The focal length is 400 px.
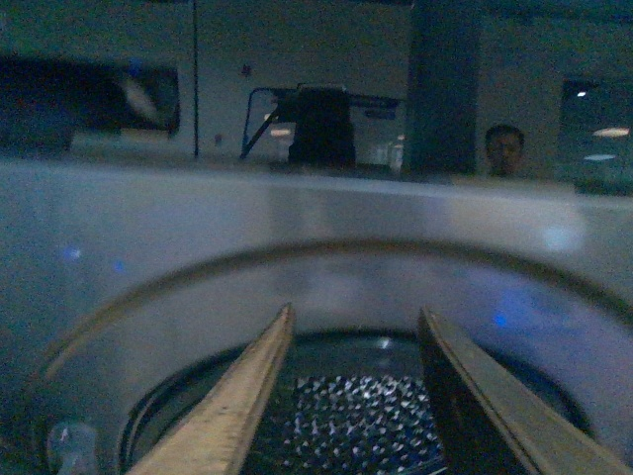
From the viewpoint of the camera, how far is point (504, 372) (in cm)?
7.3

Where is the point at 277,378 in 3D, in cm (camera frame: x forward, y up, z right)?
(7.0, -2.4, -0.7)

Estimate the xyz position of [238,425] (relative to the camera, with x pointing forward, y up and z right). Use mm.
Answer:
(60, -28, -12)

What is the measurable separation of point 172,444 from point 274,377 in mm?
20

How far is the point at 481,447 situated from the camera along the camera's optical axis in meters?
0.065

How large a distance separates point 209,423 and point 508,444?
45 mm

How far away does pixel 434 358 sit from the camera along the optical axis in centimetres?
8.2

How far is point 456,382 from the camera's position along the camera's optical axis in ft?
0.239

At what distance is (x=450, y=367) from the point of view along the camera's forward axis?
0.075m

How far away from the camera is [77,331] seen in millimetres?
198

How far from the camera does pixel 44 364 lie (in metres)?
0.204

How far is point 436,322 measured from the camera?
87mm

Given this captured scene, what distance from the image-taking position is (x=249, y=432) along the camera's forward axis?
0.059 meters

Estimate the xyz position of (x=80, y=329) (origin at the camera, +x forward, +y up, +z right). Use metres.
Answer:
(0.198, -0.043, -0.119)

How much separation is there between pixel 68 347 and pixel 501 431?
21.1cm
